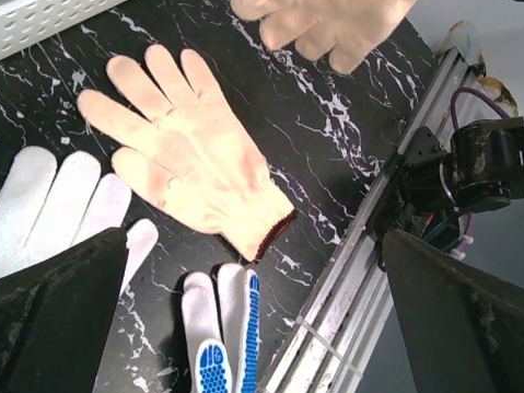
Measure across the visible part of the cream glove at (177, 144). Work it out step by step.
Physical size ≈ 20.8 cm
Endpoints: (124, 57), (247, 259)
Size in pixels = sqrt((247 - 124)^2 + (259 - 57)^2) = 237 px
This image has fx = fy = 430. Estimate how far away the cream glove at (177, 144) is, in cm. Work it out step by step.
Depth = focal length * physical size / size in pixels = 430 * 20.8 / 237 = 37.7 cm
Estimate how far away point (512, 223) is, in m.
0.645
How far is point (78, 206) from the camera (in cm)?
32.1
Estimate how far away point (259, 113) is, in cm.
44.3
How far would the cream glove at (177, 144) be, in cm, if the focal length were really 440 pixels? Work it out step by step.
Depth = focal length * physical size / size in pixels = 440 * 20.8 / 237 = 38.6 cm
